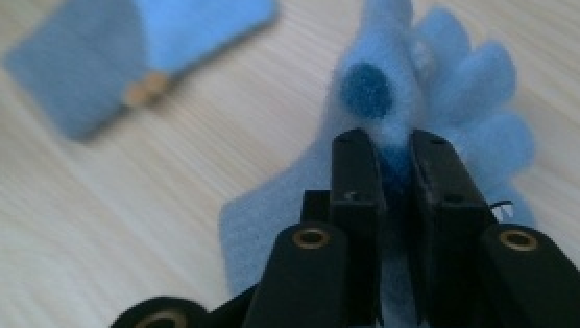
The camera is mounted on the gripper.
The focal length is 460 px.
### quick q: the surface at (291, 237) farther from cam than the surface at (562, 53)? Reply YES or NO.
NO

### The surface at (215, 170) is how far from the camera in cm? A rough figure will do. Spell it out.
nineteen centimetres

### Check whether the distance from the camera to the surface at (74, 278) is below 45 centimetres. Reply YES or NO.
YES

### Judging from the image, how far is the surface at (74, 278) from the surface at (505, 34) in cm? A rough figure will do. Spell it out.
twenty centimetres

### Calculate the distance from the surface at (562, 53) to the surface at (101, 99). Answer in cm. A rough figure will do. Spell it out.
nineteen centimetres

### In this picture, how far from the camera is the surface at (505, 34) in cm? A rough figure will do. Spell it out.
nineteen centimetres

